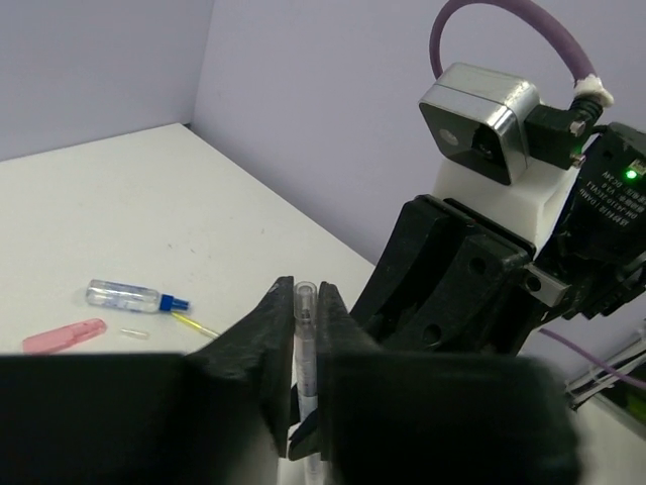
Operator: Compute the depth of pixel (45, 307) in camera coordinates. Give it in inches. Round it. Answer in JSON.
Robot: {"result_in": 20}
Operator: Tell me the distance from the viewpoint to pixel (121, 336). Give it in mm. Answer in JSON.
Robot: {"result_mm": 507}
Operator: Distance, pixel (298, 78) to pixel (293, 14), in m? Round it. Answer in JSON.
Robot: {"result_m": 0.11}
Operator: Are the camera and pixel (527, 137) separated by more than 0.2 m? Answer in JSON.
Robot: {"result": false}
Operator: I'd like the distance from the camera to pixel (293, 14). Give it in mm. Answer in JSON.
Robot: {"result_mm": 728}
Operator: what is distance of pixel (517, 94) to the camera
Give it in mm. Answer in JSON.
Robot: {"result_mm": 143}
